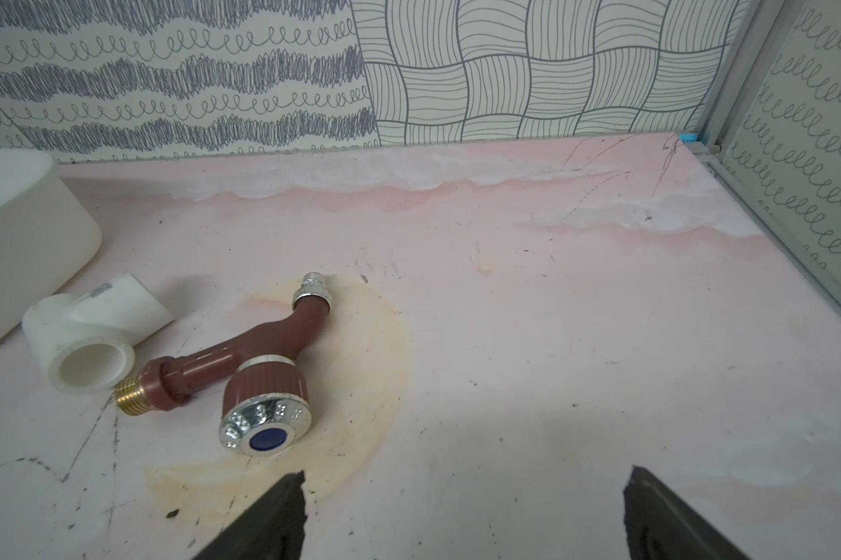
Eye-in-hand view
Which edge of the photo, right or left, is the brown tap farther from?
right
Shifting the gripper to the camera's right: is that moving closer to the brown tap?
no
